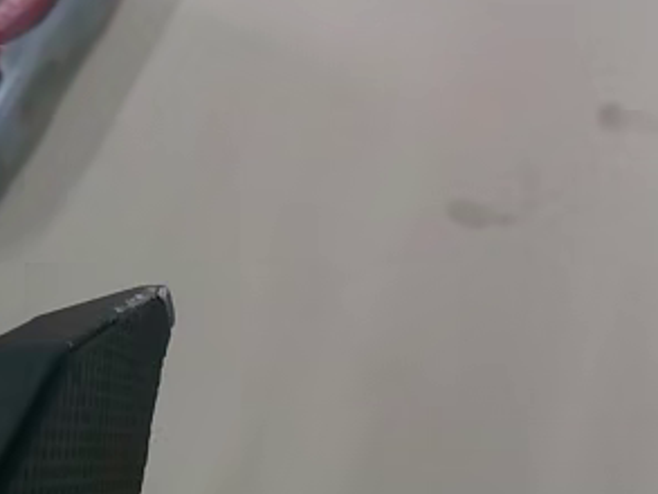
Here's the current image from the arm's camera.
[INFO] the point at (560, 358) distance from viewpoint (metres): 0.212
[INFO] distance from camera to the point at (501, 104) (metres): 0.254
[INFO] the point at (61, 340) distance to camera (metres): 0.077
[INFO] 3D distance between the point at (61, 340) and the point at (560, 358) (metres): 0.158
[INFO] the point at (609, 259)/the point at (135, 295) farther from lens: point at (609, 259)
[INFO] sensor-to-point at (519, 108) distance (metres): 0.252
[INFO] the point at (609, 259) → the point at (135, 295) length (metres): 0.158
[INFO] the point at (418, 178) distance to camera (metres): 0.244
